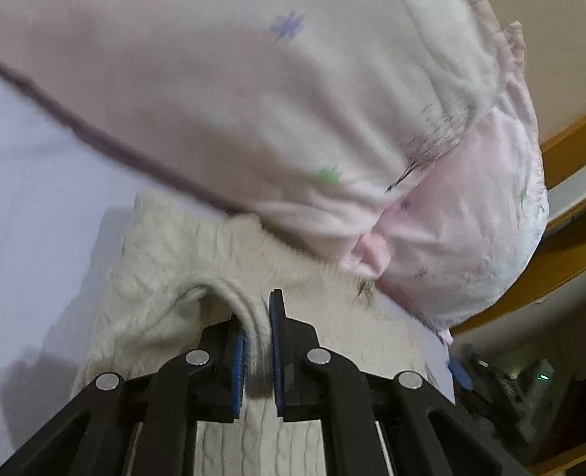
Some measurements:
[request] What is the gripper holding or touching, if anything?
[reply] It is pinching a fold of cream patterned fabric.
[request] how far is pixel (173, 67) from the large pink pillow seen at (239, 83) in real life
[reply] ~40 mm
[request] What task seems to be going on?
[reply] Handling or arranging soft fabric items
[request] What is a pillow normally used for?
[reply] It is used to support the head while resting or sleeping.
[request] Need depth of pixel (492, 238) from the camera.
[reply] ~355 mm
